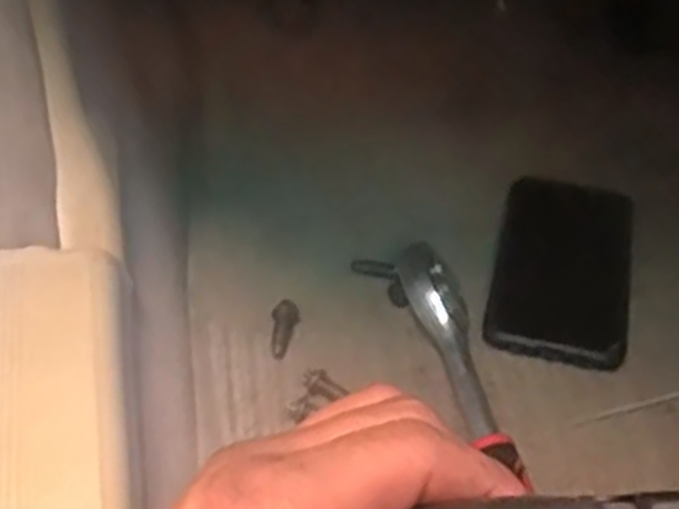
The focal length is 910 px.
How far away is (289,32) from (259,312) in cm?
25.5

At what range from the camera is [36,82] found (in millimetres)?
416

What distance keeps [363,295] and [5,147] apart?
24.0cm

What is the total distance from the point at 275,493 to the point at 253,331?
12.75 inches

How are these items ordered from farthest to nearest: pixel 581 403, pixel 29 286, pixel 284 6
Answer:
1. pixel 284 6
2. pixel 581 403
3. pixel 29 286

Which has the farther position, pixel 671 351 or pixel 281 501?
pixel 671 351

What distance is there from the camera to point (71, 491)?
13.19 inches

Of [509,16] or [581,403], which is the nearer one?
[581,403]

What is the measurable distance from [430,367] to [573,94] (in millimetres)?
304

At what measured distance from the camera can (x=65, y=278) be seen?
403 millimetres

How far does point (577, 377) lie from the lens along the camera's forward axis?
524 mm

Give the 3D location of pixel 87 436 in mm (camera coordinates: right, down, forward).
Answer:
(-98, 71, 353)

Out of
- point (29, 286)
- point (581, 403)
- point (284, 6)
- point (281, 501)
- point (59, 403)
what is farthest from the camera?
point (284, 6)

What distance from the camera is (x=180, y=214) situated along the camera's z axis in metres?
0.59

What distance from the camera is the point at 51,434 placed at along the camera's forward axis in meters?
0.35

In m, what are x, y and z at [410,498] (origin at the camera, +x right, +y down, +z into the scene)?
(0.018, 0.060, 0.226)

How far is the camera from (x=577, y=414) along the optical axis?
0.50 meters

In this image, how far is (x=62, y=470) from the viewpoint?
1.117 feet

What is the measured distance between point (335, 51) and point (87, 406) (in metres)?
0.41

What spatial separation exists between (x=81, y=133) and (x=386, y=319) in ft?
0.71

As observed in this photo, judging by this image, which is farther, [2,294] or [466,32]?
[466,32]

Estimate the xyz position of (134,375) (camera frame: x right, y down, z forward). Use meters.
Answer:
(-0.091, 0.054, 0.404)

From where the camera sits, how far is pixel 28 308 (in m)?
0.39
